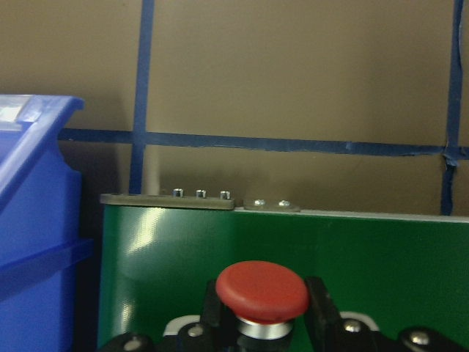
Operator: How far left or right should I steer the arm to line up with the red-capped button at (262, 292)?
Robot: I'd say 0.2 centimetres left.
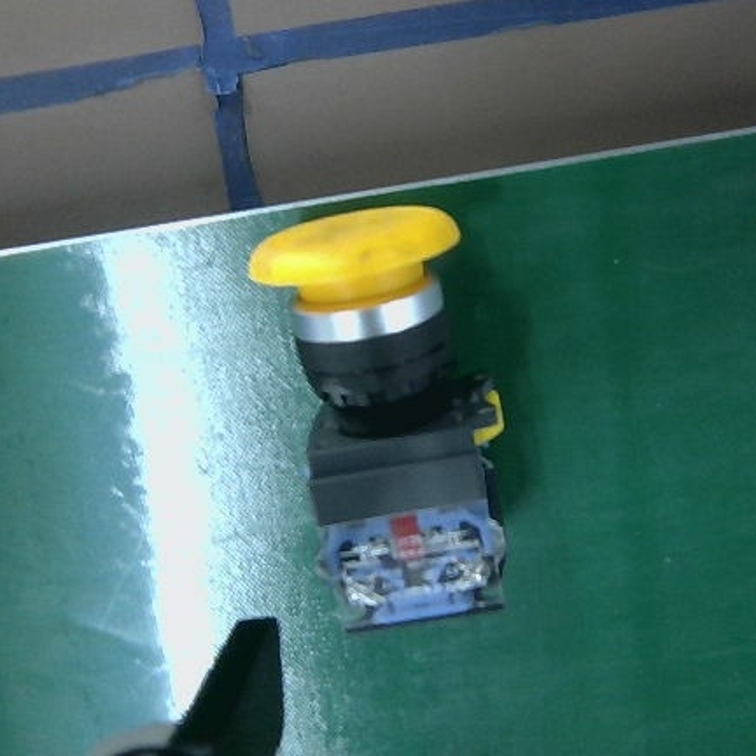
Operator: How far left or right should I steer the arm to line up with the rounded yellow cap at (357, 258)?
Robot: I'd say 3.1 centimetres left.
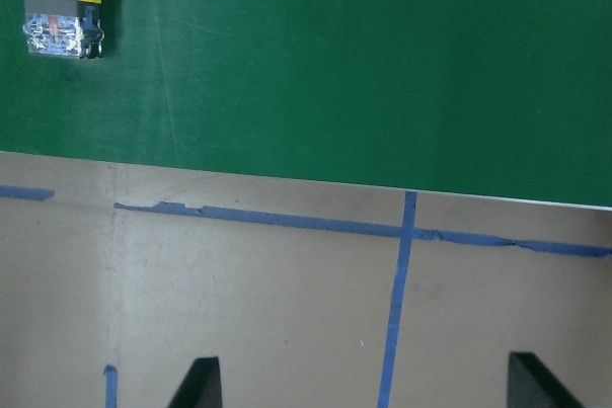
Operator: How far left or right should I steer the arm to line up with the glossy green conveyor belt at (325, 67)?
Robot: I'd say 1.3 centimetres left.
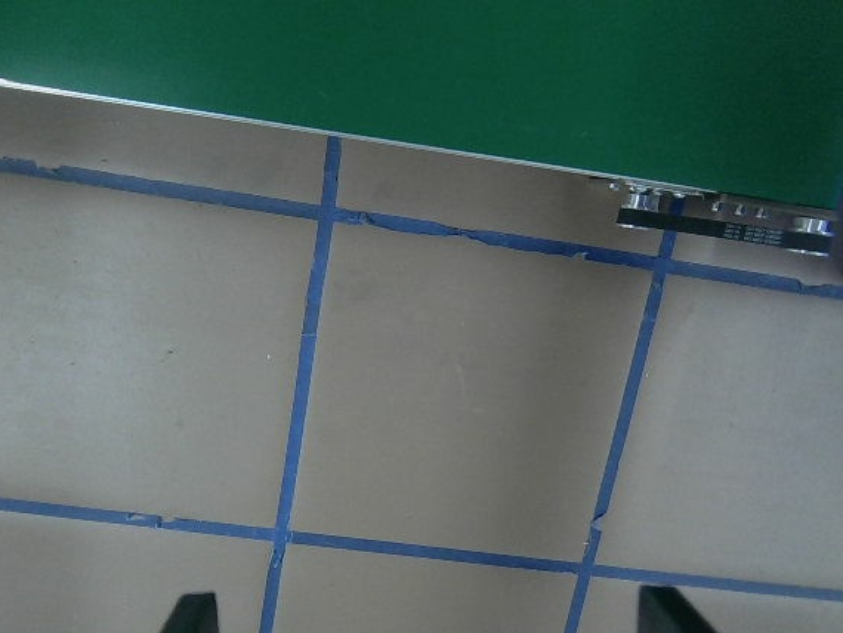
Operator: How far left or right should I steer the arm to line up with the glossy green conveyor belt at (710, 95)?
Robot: I'd say 17.9 centimetres right.
